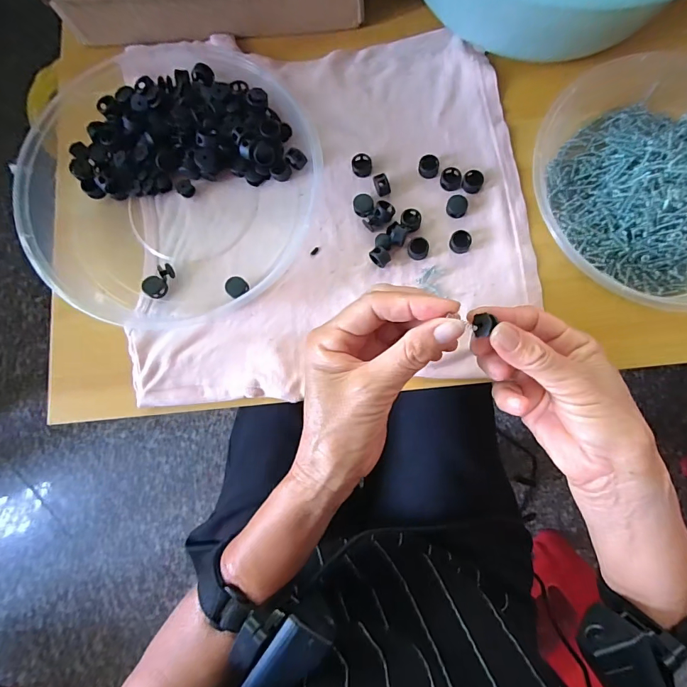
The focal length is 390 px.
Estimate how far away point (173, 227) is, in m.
0.306
